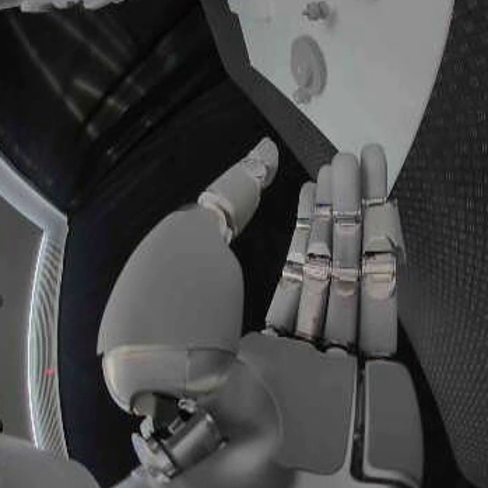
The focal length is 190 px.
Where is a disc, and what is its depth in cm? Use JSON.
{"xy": [308, 66], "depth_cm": 17.0}
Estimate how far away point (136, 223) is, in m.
1.039
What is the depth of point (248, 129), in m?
1.078
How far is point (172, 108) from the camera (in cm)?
135.0
